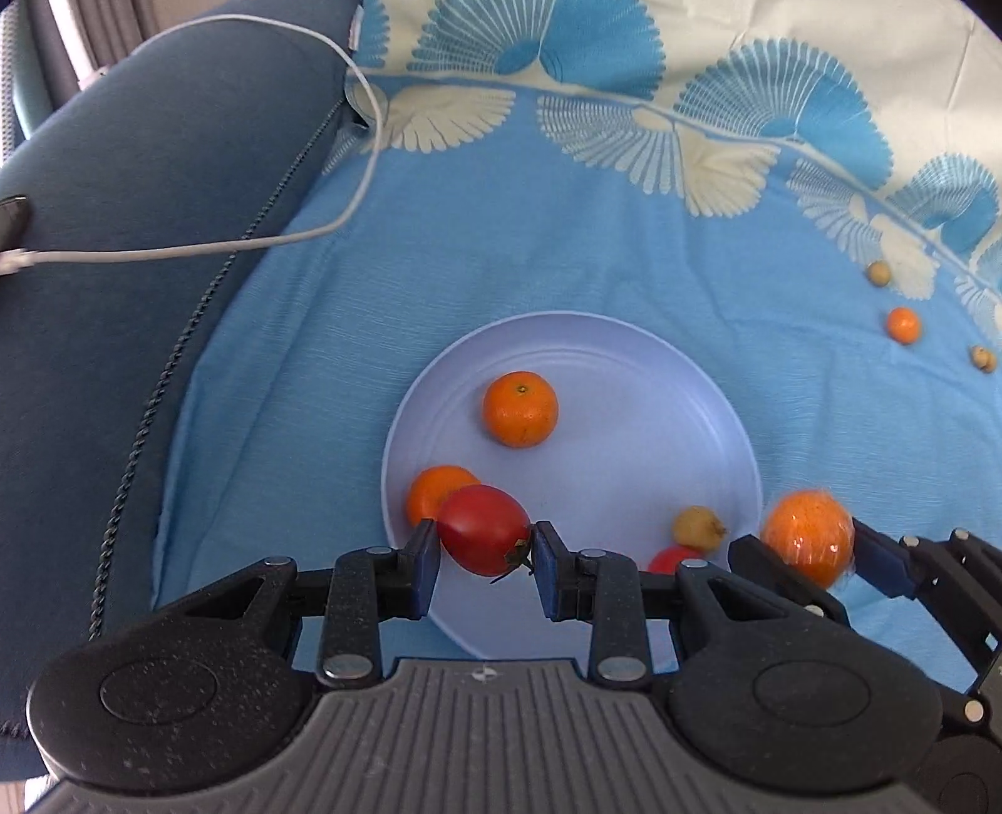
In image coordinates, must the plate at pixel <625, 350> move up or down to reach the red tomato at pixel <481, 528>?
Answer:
down
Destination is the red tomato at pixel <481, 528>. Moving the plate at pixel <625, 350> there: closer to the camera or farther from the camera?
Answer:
closer
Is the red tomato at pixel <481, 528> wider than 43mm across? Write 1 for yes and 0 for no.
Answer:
0
